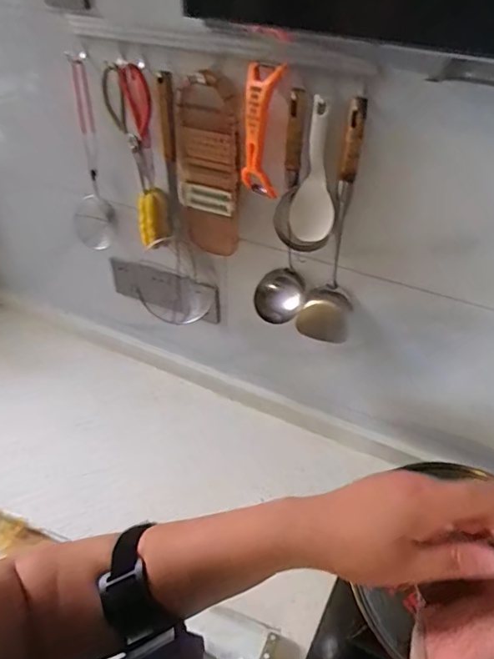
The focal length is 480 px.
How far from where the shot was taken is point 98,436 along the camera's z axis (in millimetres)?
1093

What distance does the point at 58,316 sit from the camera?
3.880 ft

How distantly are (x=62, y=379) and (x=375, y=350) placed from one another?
710mm

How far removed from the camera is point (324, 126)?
64.5 cm

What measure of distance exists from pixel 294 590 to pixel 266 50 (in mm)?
789

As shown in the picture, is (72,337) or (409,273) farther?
(72,337)

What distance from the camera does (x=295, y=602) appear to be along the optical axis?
73.2 cm

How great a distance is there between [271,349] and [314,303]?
20.8 centimetres

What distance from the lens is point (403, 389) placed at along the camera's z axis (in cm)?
90.3

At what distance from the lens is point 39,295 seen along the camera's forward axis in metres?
1.190

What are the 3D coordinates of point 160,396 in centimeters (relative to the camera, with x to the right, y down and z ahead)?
(-18.9, 14.8, 109.5)

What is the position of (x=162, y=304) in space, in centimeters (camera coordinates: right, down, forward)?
(-17.2, -5.3, 101.1)

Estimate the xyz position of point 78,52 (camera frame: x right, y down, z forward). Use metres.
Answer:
(-0.271, -0.450, 0.809)

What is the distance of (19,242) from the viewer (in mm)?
1142

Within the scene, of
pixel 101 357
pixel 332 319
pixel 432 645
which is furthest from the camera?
pixel 101 357

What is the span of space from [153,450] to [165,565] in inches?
28.48

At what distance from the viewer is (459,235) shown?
676 millimetres

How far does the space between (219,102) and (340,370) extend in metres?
0.516

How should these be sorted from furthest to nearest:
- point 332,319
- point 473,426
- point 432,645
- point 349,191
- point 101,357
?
point 101,357 > point 473,426 > point 332,319 > point 349,191 > point 432,645

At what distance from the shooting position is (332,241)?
2.416 ft

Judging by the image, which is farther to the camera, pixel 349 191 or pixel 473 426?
pixel 473 426

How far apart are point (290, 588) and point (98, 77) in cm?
86.3

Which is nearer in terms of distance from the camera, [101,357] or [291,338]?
[291,338]
